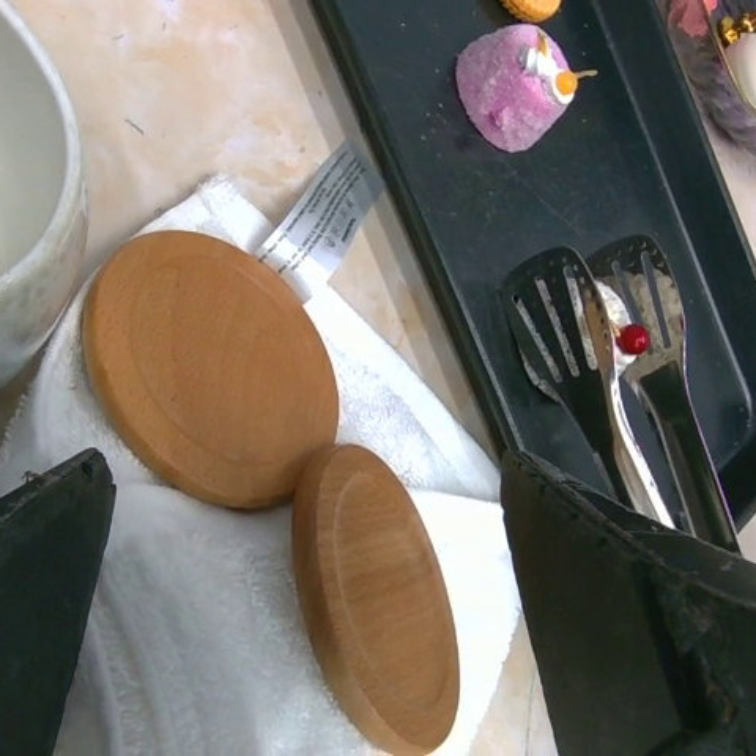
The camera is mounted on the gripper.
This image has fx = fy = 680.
Straight-line from the fingertips, is the towel located at (197,676) at most 3 in away? Answer yes or no.
=> yes
State whether the towel located at (197,676) lies to the right or left of the black tray located at (615,180) as seen in the image.
=> left
If someone dragged the black tray located at (615,180) to the towel located at (197,676), would that drag bring the object closer to the camera or farther from it?
=> closer
